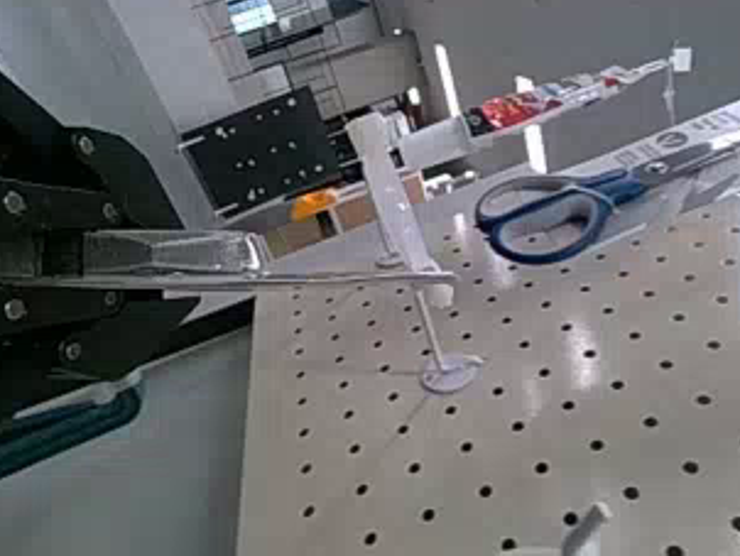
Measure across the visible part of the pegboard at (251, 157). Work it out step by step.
Real size: about 107.0 cm
Opposite edges: (201, 177), (325, 130)
Apparent size = sqrt((325 - 201)^2 + (177 - 130)^2) = 133 px
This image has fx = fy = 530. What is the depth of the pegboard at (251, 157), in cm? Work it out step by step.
Distance = focal length * real size / apparent size = 530 * 107.0 / 133 = 426.4 cm
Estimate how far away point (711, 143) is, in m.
0.298
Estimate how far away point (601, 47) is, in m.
2.981
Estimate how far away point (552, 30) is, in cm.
343.0
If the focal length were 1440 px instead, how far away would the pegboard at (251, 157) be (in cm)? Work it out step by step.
Distance = focal length * real size / apparent size = 1440 * 107.0 / 133 = 1158.5 cm
